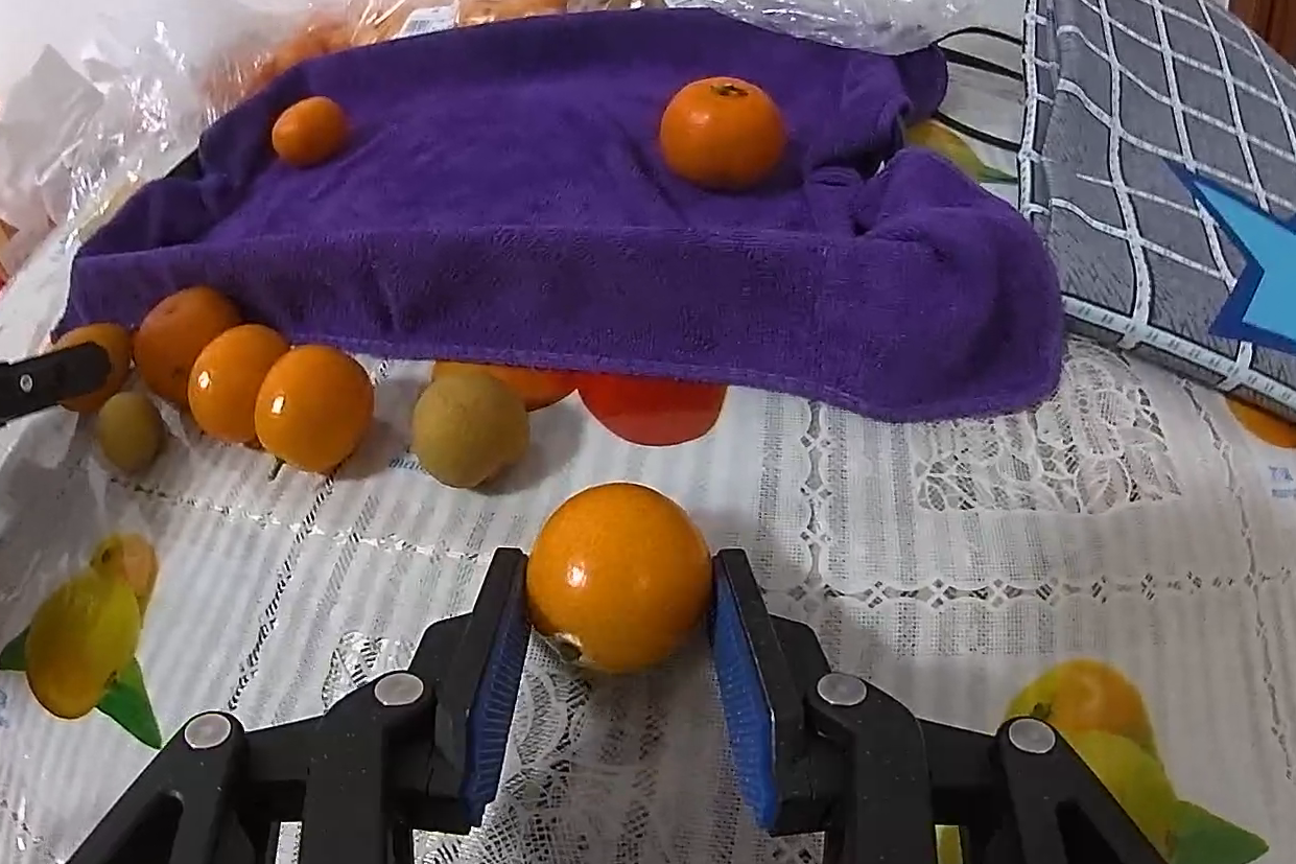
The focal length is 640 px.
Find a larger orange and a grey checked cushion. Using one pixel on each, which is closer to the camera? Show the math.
Larger orange: pixel (620, 567), depth ≈ 10.1 cm
Grey checked cushion: pixel (1149, 275), depth ≈ 13.7 cm
Compare the depths: 10.1 < 13.7
Closer to the camera: larger orange
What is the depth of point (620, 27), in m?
0.283
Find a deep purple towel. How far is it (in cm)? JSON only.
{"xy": [499, 209], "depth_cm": 22.4}
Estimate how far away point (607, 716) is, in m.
0.111
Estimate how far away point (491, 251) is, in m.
0.155
